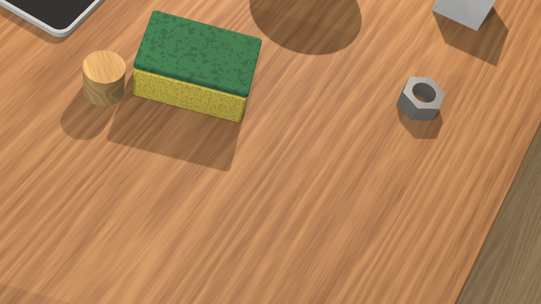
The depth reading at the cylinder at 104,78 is 572 millimetres.
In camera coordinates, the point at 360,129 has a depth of 628 millimetres.
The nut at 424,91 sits 652 millimetres from the camera.
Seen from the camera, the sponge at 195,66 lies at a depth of 580 millimetres.
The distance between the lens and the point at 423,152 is 627 millimetres.
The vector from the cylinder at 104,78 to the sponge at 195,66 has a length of 67 millimetres.
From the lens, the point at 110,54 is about 585 millimetres away.
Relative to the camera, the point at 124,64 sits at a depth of 582 millimetres.
